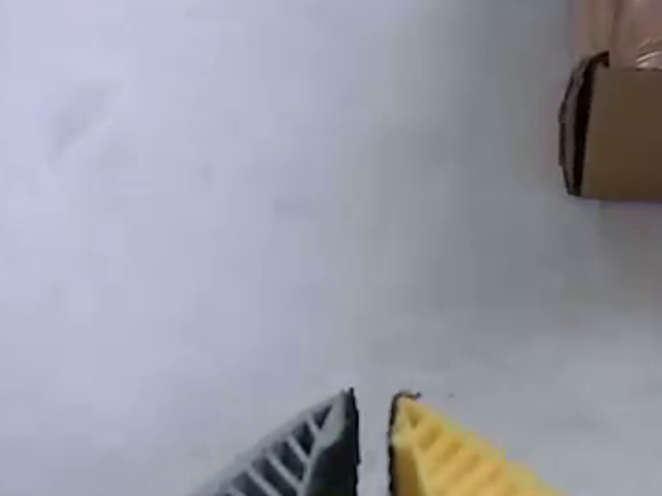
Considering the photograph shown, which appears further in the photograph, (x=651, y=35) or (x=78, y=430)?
(x=78, y=430)

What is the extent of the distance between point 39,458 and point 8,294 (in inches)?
1.70

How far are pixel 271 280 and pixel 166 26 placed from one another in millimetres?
86

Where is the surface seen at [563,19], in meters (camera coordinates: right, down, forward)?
(0.060, -0.059, 0.212)

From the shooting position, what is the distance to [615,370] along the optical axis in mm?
171

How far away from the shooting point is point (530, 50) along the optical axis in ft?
0.690

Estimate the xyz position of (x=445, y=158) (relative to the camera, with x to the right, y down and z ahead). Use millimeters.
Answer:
(28, -22, 202)

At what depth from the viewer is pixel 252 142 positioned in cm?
21.6

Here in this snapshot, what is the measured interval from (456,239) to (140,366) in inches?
3.09

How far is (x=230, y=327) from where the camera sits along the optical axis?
195 millimetres

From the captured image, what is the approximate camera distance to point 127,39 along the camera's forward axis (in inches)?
9.46

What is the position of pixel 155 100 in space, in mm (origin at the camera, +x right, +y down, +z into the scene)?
(-46, -39, 229)

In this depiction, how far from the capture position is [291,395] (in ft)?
0.604

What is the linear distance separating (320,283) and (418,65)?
0.065 m

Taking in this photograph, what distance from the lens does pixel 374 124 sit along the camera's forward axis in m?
0.211

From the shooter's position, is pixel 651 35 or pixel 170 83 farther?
pixel 170 83

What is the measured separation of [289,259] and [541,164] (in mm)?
64

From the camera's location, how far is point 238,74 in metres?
0.227

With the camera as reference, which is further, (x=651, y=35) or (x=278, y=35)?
(x=278, y=35)

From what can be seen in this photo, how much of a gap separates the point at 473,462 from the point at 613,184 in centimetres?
9.1

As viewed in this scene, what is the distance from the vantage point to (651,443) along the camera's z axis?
163 mm
